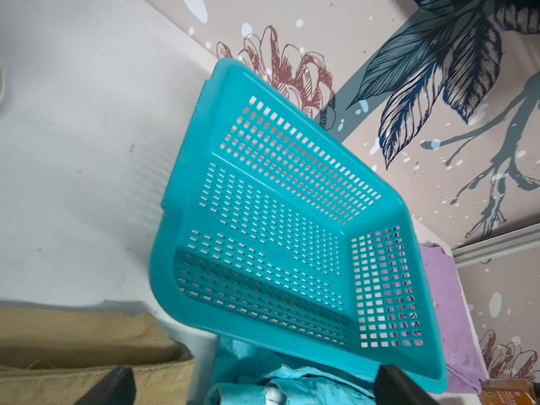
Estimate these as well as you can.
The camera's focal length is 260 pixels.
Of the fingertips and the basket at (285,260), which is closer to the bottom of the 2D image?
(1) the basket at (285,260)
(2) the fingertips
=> 2
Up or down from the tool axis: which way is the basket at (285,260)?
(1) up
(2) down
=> 2
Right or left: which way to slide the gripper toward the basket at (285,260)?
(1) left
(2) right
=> 2
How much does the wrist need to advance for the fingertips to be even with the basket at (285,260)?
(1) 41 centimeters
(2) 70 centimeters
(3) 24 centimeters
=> 3
